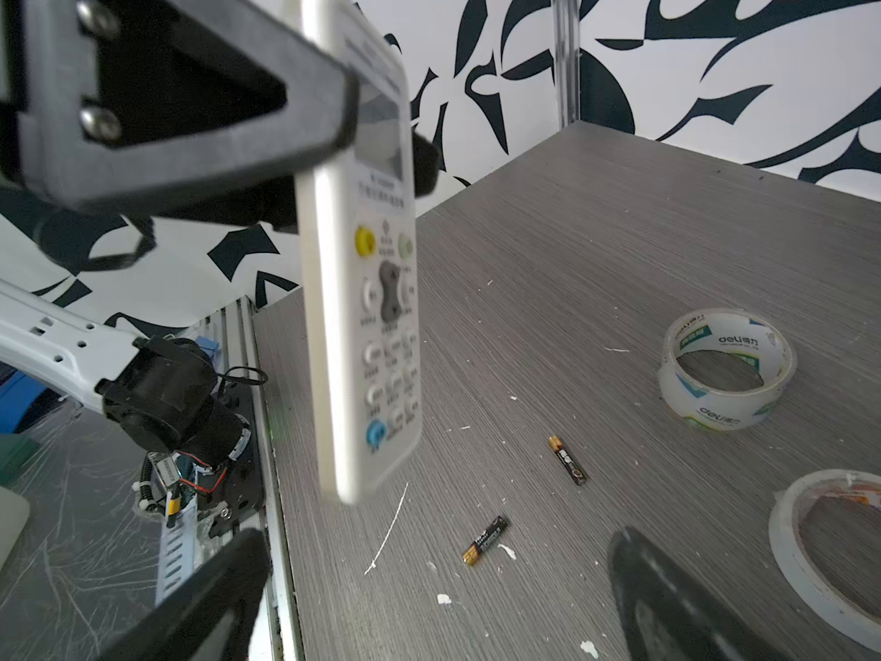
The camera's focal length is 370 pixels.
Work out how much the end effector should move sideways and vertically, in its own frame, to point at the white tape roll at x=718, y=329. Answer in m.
Right: 0.255 metres, down: 0.058 metres
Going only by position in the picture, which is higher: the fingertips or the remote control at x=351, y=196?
The remote control at x=351, y=196
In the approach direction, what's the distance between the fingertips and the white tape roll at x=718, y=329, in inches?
Roughly 9.2 inches
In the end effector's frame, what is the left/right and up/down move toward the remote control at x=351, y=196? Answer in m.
Left: 0.021 metres, up: 0.074 metres
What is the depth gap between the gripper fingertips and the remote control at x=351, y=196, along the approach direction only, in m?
Roughly 0.039 metres
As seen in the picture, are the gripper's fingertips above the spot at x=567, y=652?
Yes
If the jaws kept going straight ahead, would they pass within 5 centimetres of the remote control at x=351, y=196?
No
